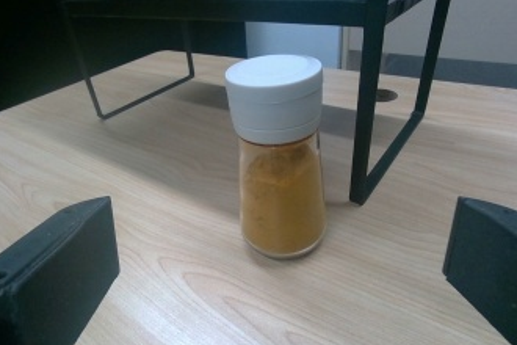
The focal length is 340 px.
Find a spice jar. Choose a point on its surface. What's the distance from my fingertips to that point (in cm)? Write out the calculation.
Where the fingertips would meet: pixel (276, 211), depth: about 11.2 cm
Spice jar: pixel (271, 82), depth: about 20.1 cm
Ahead = object depth - fingertip depth = 20.1 - 11.2 = 8.9 cm
Right of the fingertips: about 0.4 cm
Down from the fingertips: about -7.0 cm
Distance = sqrt(ahead^2 + right^2 + down^2) = sqrt(8.9^2 + 0.4^2 + (-7.0)^2) = 11.3 cm
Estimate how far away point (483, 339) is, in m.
0.215
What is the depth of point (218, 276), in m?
0.277
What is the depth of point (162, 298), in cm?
26.4
